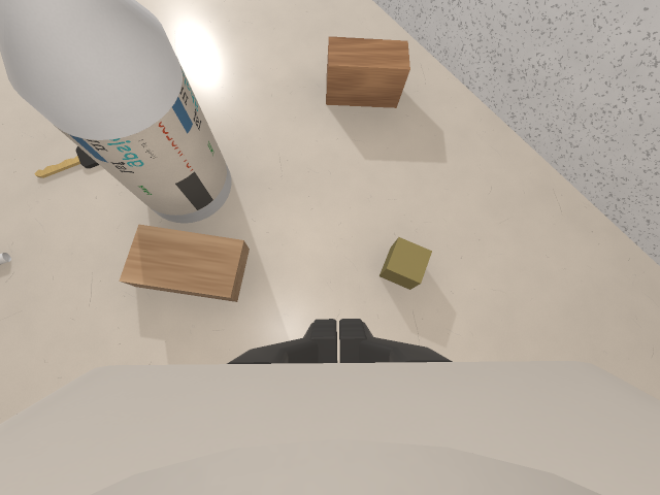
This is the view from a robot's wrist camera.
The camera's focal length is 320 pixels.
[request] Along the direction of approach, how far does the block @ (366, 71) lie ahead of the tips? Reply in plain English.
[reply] Ignoring sideways offset, the block @ (366, 71) is ahead of the fingertips along the gripper's axis by 11.6 centimetres.
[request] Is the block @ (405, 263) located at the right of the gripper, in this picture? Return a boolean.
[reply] True
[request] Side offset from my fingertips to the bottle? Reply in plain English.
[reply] Seen from the wrist camera, the bottle is offset from the fingertips by 8.6 centimetres to the left.
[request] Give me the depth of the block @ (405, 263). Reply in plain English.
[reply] From the viewpoint of this photo, the block @ (405, 263) is 20.8 centimetres away.
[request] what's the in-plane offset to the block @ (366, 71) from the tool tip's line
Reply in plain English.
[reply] The end effector points straight at the block @ (366, 71) after shifting 2.1 centimetres to the right and 16.2 centimetres up.
